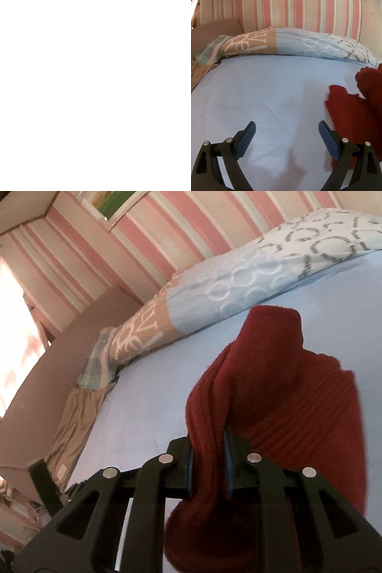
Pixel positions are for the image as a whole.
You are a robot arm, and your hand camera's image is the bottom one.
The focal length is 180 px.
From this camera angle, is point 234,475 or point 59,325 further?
point 59,325

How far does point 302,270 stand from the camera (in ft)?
1.331

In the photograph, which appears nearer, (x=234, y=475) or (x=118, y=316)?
(x=234, y=475)

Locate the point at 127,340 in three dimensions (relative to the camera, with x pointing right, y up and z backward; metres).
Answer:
(-0.334, 0.213, -0.900)

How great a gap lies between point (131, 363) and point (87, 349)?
0.503 metres

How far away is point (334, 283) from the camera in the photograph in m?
0.342

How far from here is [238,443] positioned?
8.2 cm

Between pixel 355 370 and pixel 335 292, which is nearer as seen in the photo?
pixel 355 370

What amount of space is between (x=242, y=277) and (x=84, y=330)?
130.8 cm

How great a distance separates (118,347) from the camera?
970 millimetres

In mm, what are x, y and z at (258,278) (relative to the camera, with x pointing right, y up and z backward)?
(212, 335, -488)

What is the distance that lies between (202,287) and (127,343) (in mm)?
498

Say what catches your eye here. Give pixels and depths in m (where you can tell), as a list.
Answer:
- dark red knitted garment (280, 396)
- striped pink wall (162, 235): 1.167 m
- light blue bed sheet (153, 414): 0.529 m

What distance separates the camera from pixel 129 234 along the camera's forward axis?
3.865 feet

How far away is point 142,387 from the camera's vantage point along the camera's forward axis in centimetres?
71.7

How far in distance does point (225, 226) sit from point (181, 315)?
3.423 feet

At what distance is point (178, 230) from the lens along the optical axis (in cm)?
111.7

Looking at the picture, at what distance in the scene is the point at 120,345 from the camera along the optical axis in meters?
0.958
